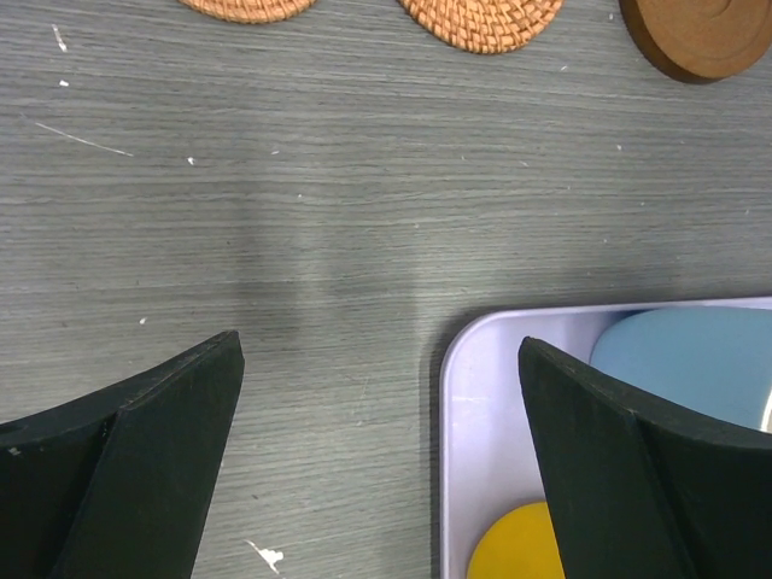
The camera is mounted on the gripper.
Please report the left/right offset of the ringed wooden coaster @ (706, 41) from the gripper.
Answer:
right by 7.1 inches
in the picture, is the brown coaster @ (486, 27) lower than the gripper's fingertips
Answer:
no
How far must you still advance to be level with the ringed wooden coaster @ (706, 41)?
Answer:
7.6 inches
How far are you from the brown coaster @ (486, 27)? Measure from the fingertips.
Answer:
6.9 inches
